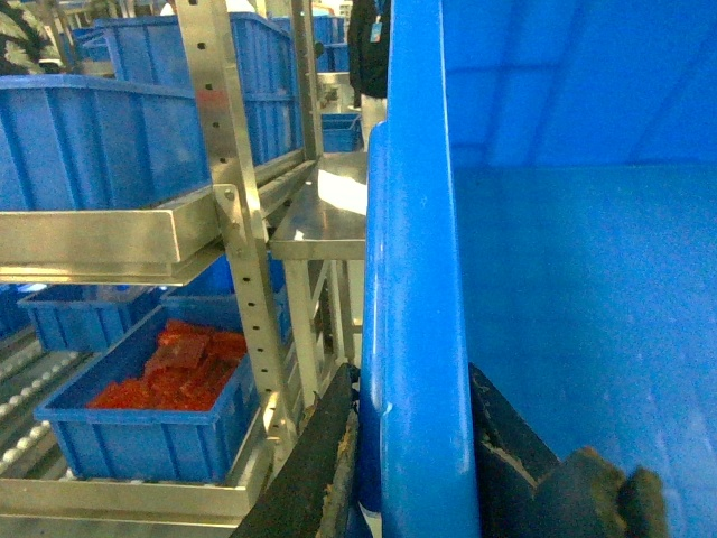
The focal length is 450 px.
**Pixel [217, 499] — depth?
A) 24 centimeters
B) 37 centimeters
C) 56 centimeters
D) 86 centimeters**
D

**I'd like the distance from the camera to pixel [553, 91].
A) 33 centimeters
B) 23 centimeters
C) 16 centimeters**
B

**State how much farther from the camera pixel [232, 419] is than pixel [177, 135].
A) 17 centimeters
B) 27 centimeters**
A

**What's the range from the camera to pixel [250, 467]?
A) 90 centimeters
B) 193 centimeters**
A

